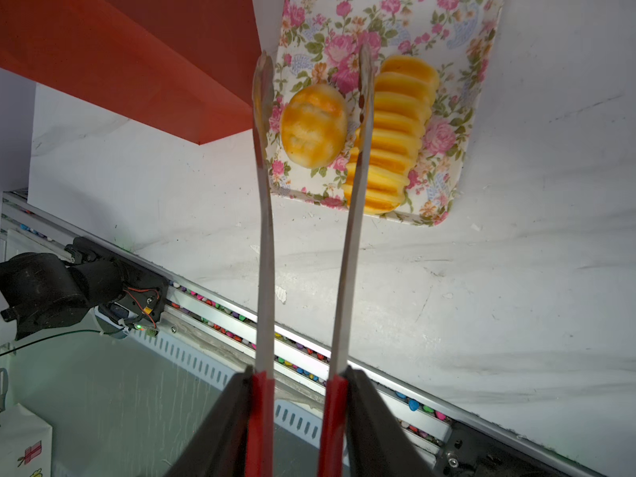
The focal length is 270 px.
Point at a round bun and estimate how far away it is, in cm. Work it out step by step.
Pixel: (314, 123)
Endpoints: (280, 126), (347, 126)
Apparent span = 347 - 280 = 67 px
True span ~ 7.1 cm
Depth = focal length * true span / apparent span = 270 * 7.1 / 67 = 28.6 cm
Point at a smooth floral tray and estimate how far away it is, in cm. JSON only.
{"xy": [473, 62], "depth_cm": 26.3}
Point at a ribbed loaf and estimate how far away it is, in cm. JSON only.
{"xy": [394, 132], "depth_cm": 25.2}
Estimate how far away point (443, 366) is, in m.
0.301
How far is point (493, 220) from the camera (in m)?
0.273
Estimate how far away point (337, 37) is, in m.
0.300
